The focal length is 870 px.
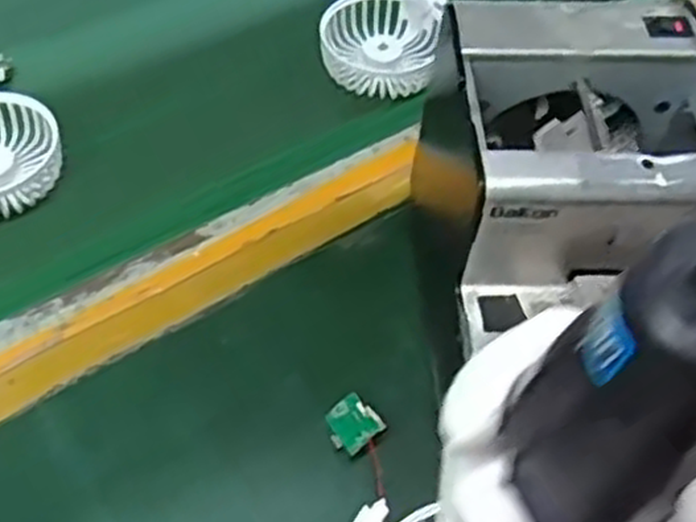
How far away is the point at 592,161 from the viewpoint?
0.36 metres

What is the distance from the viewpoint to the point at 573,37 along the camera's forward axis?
40.3 centimetres

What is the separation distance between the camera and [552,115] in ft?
1.40

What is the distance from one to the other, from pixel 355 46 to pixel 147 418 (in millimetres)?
302

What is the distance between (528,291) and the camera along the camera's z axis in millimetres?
399

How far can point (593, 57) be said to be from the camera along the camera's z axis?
40.2 centimetres

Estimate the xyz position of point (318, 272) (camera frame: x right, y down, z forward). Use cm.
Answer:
(-1.6, 0.7, 48.9)

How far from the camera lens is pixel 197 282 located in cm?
49.2

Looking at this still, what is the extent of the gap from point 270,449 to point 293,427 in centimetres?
1.7

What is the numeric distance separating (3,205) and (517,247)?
310mm

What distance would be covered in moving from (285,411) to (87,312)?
128 millimetres

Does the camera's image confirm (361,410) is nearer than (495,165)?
No

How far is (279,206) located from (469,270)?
0.16 metres

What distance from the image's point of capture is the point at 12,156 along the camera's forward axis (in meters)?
0.53

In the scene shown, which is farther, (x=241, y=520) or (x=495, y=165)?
(x=241, y=520)

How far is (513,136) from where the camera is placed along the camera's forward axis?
17.81 inches

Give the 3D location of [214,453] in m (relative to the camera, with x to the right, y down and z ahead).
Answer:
(-0.066, 0.095, 0.429)

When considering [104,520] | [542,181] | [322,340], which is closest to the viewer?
[542,181]

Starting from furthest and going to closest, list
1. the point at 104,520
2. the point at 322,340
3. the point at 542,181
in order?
the point at 322,340, the point at 104,520, the point at 542,181

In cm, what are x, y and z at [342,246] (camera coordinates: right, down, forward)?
(-0.3, -0.8, 50.3)

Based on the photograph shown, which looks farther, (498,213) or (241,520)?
(241,520)

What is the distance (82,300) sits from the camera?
48.2 centimetres
